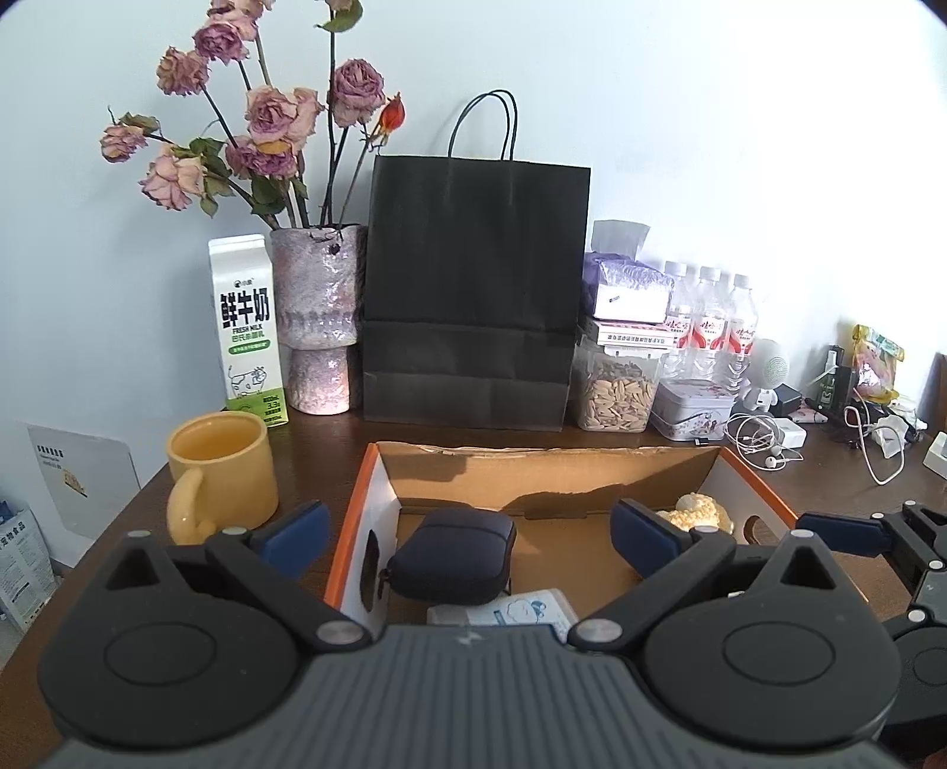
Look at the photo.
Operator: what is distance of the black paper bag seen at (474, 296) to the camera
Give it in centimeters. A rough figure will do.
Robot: approx. 51cm
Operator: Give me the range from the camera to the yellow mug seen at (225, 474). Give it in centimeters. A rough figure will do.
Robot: approx. 31cm
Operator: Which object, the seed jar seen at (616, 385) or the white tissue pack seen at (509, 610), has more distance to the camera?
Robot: the seed jar
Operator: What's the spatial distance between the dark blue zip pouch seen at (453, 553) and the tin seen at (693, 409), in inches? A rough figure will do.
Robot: approx. 17in
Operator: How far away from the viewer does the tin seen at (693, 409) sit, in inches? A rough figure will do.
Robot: approx. 21in
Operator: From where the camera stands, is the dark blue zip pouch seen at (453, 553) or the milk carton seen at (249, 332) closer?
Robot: the dark blue zip pouch
